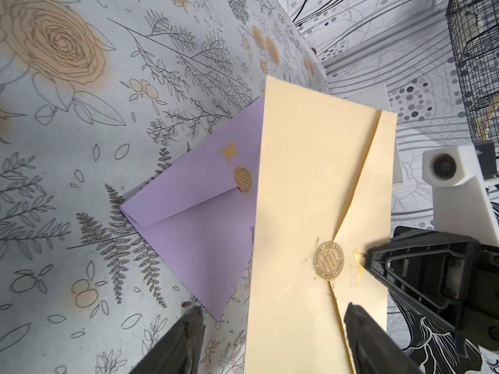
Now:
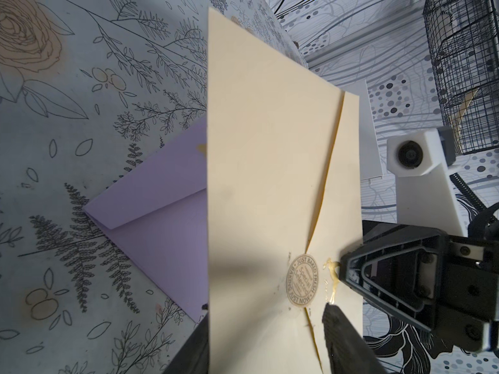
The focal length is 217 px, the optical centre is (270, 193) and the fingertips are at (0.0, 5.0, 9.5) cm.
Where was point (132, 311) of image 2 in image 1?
[160, 305]
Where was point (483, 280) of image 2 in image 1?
out of view
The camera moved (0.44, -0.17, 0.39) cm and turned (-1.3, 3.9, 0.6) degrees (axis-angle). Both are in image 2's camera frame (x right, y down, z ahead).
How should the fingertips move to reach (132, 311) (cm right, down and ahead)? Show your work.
In image 1: (160, 305)
Lens distortion: small
Corrected for the turn = (160, 305) rotated by (1.3, -3.9, -0.6) degrees = (143, 304)
Parallax in x = 143 - 132 = 11 px
Pixels from centre = 143 - 270 = -127 px
Depth = (focal length * move right - pixels from centre * move ahead) / parallax = (217 * 0.44 - (-127) * 0.39) / 11 = (95.48 - (-49.53)) / 11 = 145.01 / 11 = 13.2 cm
Right of the camera ≈ -8.5 cm
Down from the camera ≈ 6.8 cm
From the fingertips = (right, down, depth) - fingertips = (-8.5, 6.8, 13.2) - (0.0, 5.0, 9.5) = (-8.5, 1.8, 3.7) cm
Between the fingers? no
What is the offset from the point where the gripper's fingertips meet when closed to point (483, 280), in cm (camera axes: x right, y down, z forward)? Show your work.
In image 1: out of view, so can't triangulate
Depth ≈ 13.7 cm
Right of the camera ≈ 13.5 cm
Down from the camera ≈ 5.2 cm
From the fingertips = (right, down, depth) - fingertips = (13.5, 5.2, 13.7) - (0.0, 5.0, 9.5) = (13.5, 0.2, 4.2) cm
Between the fingers? no
